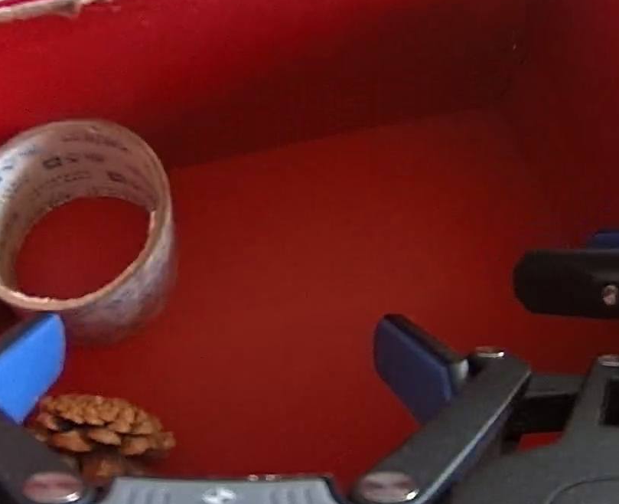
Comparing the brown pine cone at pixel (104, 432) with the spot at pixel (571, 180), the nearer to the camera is the brown pine cone at pixel (104, 432).
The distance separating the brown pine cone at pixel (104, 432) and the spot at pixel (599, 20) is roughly 266 mm.
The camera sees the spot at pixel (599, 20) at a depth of 222 mm.
